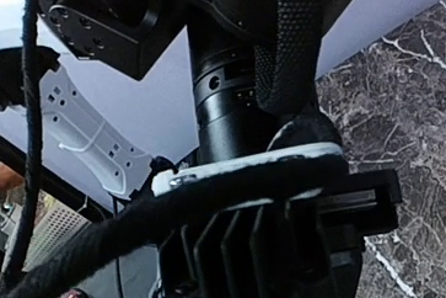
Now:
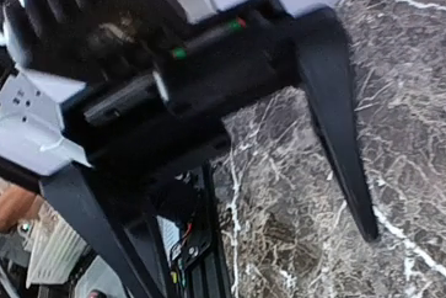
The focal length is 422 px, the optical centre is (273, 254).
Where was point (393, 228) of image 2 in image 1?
[404, 285]
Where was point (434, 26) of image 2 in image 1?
out of view
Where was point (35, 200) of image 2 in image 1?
[21, 183]
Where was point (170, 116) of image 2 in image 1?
hidden
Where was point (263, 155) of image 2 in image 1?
hidden
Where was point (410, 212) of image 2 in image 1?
[422, 273]
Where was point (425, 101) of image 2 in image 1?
out of view
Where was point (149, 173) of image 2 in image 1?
moved
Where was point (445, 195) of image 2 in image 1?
out of view
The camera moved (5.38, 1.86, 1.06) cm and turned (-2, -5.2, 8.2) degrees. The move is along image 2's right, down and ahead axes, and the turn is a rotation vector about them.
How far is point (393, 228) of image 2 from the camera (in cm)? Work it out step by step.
In image 1: (404, 285)
Lens distortion: too large to triangulate
Depth by eye ~ 36.0 cm
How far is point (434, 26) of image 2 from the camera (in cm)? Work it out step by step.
In image 1: out of view, so can't triangulate
Depth by eye ~ 40.6 cm
